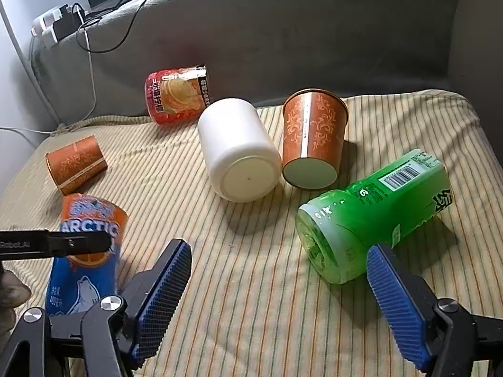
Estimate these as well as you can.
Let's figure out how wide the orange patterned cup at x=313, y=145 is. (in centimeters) 5.9 centimeters
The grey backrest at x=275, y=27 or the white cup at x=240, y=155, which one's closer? The white cup
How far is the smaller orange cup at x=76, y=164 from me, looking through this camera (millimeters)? 344 millimeters
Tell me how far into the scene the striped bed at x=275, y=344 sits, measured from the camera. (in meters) 0.186 meters
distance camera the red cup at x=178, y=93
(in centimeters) 39.7 centimeters
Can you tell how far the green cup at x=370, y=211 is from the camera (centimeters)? 18.7 centimeters
